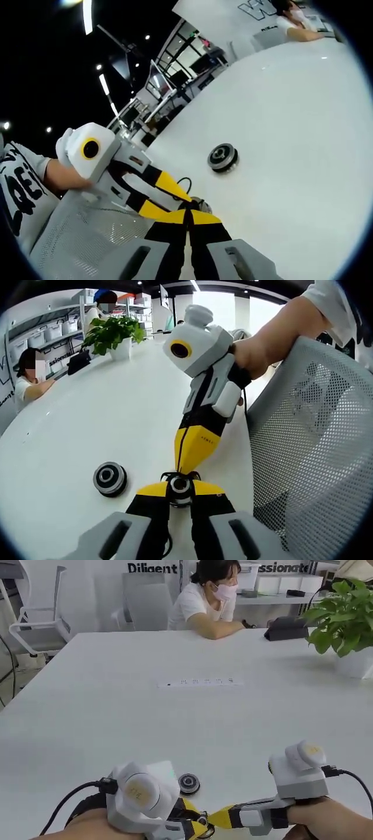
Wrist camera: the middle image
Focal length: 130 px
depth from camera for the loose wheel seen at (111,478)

12.0 centimetres.

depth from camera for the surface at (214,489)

9.2 centimetres.

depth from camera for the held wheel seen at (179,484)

12.3 centimetres.

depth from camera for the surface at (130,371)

44.9 centimetres.

